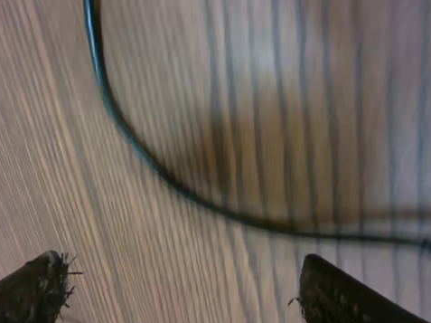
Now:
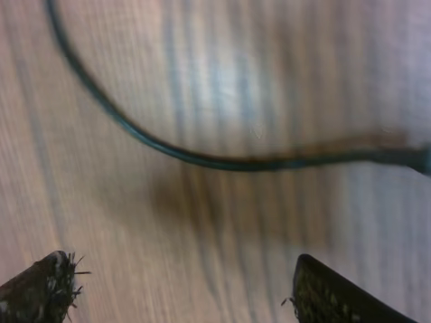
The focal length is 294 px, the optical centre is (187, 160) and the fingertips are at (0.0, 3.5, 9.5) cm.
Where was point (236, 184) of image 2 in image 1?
[278, 243]
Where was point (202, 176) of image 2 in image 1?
[246, 233]
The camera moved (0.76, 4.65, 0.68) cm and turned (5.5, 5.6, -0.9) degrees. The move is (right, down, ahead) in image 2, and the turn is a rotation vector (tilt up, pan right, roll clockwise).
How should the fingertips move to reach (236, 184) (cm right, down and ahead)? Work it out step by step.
In image 1: (278, 243)
Lens distortion: small
Corrected for the turn = (278, 243) rotated by (-5.5, -5.6, 0.9) degrees = (248, 273)
Parallax in y = 273 − 184 = 89 px
Pixels from centre = 273 − 160 = 113 px
Depth = (focal length × move down − pixels from centre × move ahead) ÷ parallax = (294 × 4.65 − 113 × 0.68) ÷ 89 = (1367.1 − 76.84) ÷ 89 = 1290.26 ÷ 89 = 14.5 cm
Right of the camera = (x − centre x) × depth ÷ focal length = (236 − 187) × 14.5 ÷ 294 = 2.4 cm
Down from the camera = (y − centre y) × depth ÷ focal length = (184 − 160) × 14.5 ÷ 294 = 1.2 cm
From the fingertips = (right, down, depth) − fingertips = (2.4, 1.2, 14.5) − (0.0, 3.5, 9.5) = (2.4, -2.3, 5.0) cm
Is that point where the fingertips would close? no
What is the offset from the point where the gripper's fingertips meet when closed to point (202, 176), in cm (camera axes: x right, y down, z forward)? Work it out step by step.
In image 1: (246, 233)
Lens distortion: small
Corrected for the turn = (246, 233) rotated by (-5.5, -5.6, 0.9) degrees = (216, 263)
Parallax in y = 263 − 176 = 87 px
Pixels from centre = 263 − 160 = 103 px
Depth = (focal length × move down − pixels from centre × move ahead) ÷ parallax = (294 × 4.65 − 103 × 0.68) ÷ 87 = (1367.1 − 70.04) ÷ 87 = 1297.06 ÷ 87 = 14.9 cm
Right of the camera = (x − centre x) × depth ÷ focal length = (202 − 187) × 14.9 ÷ 294 = 0.8 cm
Down from the camera = (y − centre y) × depth ÷ focal length = (176 − 160) × 14.9 ÷ 294 = 0.8 cm
From the fingertips = (right, down, depth) − fingertips = (0.8, 0.8, 14.9) − (0.0, 3.5, 9.5) = (0.8, -2.7, 5.4) cm
Is that point where the fingertips would close? no
